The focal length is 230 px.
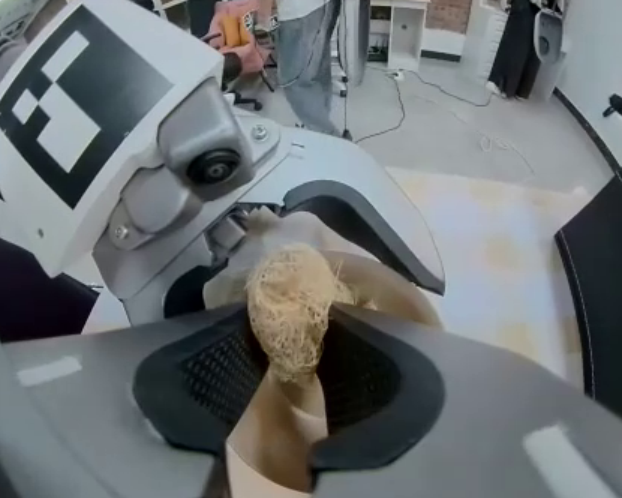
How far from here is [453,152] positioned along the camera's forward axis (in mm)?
1285

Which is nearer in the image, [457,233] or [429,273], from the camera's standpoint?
[429,273]

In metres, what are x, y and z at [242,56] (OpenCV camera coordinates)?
(-0.577, -1.587, 1.399)

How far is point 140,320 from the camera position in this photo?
0.305 ft

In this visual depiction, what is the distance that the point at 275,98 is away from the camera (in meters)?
1.597

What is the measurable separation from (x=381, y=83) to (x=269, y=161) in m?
2.244

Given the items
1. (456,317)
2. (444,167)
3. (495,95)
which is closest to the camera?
(456,317)

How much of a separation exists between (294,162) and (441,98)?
7.223 feet

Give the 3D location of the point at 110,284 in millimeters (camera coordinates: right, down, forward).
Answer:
(-93, 22, 86)

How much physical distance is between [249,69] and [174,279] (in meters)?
2.167

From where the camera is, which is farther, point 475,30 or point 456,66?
point 456,66

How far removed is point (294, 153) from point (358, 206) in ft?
0.129

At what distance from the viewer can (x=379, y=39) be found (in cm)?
178.4

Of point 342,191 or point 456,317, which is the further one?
point 456,317

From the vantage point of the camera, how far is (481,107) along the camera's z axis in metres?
1.445

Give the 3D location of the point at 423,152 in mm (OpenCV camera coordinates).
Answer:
(750, -600, 1309)

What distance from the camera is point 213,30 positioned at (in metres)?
1.425

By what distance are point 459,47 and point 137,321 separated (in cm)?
337.1

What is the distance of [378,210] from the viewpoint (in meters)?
0.104

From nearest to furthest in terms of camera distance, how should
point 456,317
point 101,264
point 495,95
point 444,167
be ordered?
1. point 101,264
2. point 456,317
3. point 444,167
4. point 495,95

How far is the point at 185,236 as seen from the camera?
0.296 feet

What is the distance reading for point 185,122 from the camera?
59mm

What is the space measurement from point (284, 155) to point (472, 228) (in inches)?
7.41
